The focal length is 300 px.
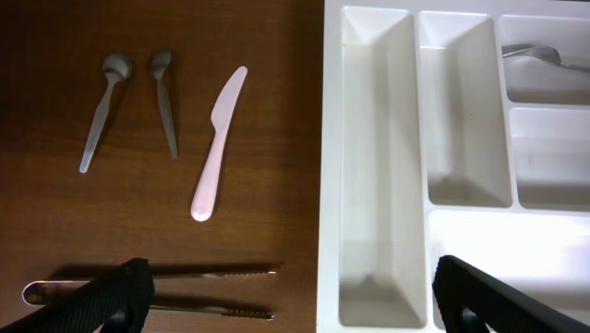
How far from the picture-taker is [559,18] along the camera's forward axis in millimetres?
306

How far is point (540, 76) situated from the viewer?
0.337 m

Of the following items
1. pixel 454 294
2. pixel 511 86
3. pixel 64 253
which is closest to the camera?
pixel 454 294

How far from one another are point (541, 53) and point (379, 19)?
19.4cm

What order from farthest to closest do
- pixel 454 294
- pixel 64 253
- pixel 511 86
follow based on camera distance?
pixel 511 86, pixel 64 253, pixel 454 294

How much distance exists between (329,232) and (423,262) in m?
0.084

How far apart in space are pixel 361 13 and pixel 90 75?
0.994ft

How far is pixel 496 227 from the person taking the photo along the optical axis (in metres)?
0.288

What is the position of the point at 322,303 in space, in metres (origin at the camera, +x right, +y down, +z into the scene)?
(0.022, 0.110, 0.239)

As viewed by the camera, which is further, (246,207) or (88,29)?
(88,29)

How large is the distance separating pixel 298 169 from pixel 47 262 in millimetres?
261

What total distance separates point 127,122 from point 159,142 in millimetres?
43

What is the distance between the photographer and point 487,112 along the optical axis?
29.9cm

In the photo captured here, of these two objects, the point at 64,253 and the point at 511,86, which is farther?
the point at 511,86

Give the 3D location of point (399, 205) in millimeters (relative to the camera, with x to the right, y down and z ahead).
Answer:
(103, 39, 295)

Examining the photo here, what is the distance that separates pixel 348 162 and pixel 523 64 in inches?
9.29

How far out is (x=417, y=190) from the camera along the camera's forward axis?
267 mm

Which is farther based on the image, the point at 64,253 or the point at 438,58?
the point at 438,58

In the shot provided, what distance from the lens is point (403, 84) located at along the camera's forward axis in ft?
1.017

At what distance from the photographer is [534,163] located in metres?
0.320

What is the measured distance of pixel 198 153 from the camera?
1.032ft

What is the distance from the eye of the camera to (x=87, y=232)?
0.294 metres

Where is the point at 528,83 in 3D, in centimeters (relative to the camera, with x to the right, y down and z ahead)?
(26.4, -9.3, 33.5)
